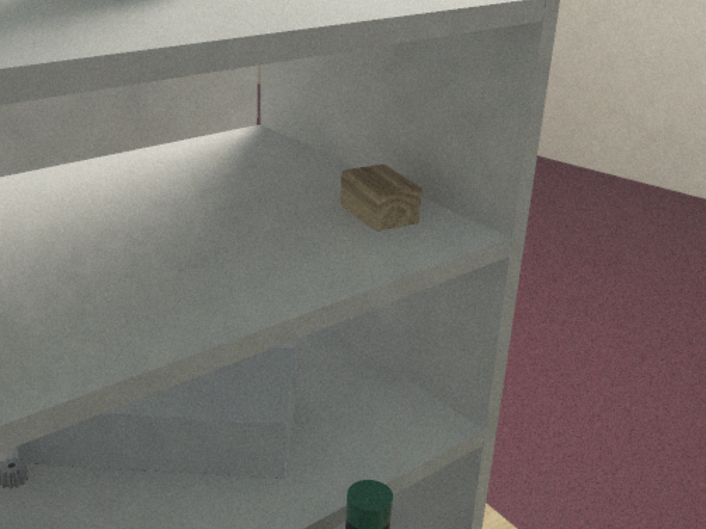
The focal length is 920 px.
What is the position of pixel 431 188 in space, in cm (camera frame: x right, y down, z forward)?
(6.1, -5.9, 72.0)

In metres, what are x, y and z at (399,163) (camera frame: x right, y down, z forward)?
(0.037, -0.081, 0.741)

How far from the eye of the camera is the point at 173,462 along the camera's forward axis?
67.4cm

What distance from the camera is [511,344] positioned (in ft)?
8.607

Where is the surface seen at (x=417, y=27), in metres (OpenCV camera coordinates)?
(0.037, -0.136, 0.528)

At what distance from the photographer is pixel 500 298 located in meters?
0.695

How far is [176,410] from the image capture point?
664 millimetres

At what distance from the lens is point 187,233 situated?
2.125 feet

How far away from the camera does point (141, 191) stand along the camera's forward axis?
28.02 inches

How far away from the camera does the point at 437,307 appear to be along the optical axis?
751 millimetres

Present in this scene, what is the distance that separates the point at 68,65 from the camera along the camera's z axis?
39.7cm

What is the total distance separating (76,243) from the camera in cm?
62.4
